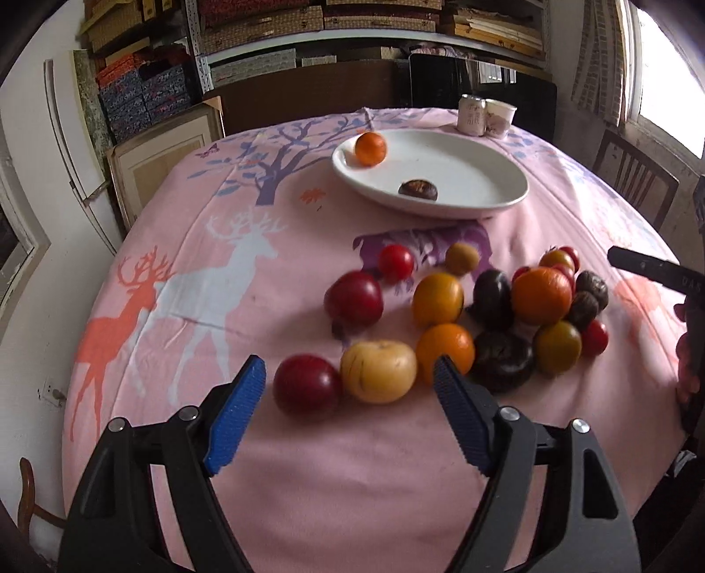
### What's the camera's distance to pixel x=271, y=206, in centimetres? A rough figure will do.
30 cm.

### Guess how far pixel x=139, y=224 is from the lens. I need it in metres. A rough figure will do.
0.31 m.

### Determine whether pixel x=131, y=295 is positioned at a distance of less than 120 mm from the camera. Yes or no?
No.

